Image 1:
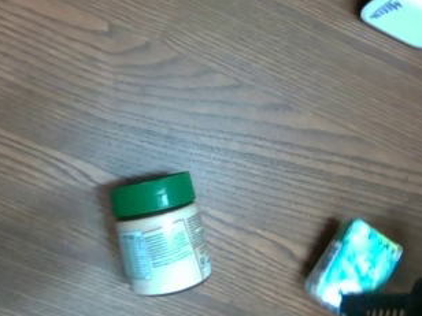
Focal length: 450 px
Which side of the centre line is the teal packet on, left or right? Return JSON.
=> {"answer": "right"}
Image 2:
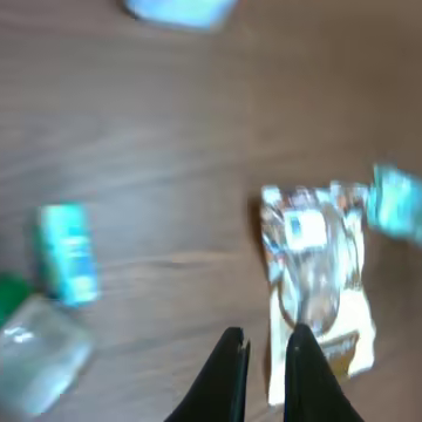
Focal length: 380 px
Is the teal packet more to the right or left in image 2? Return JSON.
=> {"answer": "left"}
